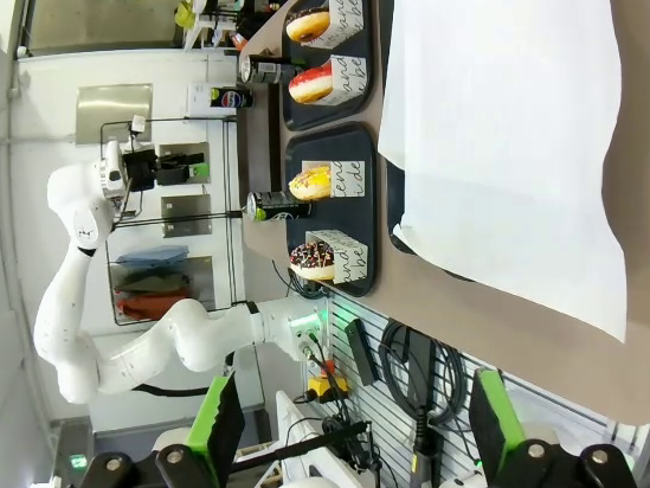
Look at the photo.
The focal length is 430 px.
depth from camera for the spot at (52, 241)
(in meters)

roughly 3.914 meters

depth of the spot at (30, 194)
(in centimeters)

roughly 375.8 centimeters

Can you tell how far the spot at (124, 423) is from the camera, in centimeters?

roughly 429.3 centimeters

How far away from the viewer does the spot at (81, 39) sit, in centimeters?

roughly 379.6 centimeters

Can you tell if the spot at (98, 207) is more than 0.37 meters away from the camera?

yes

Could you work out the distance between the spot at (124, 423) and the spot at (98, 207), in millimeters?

roughly 4516 millimeters

